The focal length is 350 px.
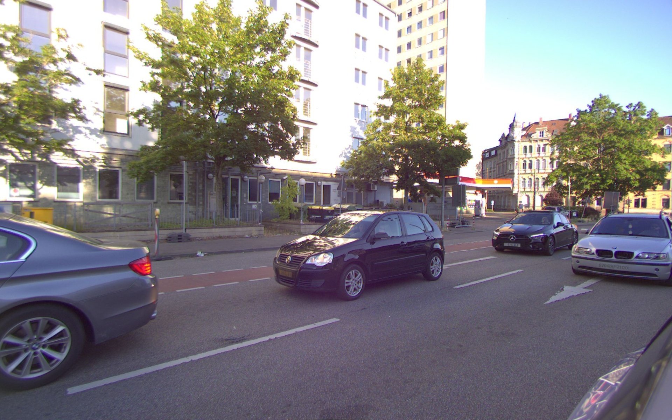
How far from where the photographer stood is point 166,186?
22885 millimetres

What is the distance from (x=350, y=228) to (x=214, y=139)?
10.7 m

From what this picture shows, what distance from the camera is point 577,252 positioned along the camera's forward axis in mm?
7759

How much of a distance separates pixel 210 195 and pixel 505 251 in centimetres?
1388

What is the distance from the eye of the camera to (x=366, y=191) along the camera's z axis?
29674mm

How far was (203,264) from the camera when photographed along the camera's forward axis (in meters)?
9.14

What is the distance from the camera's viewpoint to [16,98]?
10290 mm

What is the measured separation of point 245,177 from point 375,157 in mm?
8341

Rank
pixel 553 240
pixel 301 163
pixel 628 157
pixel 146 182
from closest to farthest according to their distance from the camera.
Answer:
pixel 553 240 → pixel 146 182 → pixel 301 163 → pixel 628 157

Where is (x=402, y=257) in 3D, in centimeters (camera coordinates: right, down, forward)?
(132, 92, 645)

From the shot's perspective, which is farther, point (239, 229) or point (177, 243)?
point (239, 229)

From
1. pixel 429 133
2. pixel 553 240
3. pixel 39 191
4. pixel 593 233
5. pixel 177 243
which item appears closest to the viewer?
pixel 593 233

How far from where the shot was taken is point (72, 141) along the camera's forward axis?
43.9ft

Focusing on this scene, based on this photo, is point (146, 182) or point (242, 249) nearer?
point (242, 249)

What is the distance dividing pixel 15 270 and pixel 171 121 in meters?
12.4

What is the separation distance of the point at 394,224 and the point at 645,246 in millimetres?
5006

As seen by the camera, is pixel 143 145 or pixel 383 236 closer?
pixel 383 236

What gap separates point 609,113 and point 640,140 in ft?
33.8

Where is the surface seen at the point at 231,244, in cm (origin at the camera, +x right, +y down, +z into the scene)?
(-374, 139, 1299)

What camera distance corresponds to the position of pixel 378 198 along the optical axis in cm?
3024

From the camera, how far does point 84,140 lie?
53.4ft

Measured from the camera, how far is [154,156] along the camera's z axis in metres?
14.3

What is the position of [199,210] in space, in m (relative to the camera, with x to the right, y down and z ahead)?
(-7.60, 0.27, 19.96)
